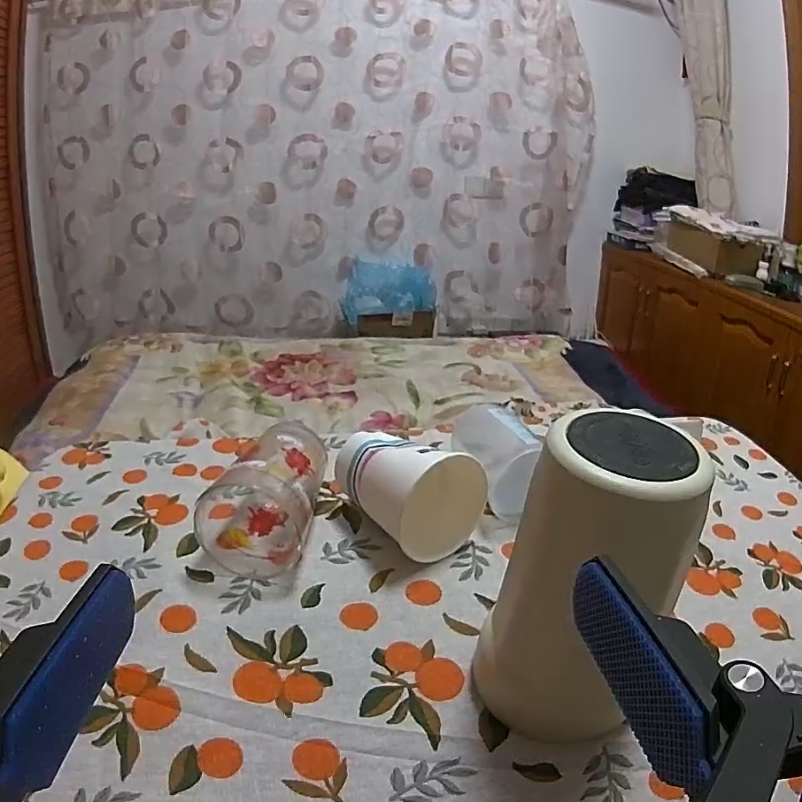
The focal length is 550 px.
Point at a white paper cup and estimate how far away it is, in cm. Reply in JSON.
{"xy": [423, 495], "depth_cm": 30.3}
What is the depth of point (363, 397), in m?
1.216
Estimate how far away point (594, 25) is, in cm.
177.5
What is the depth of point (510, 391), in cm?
126.3
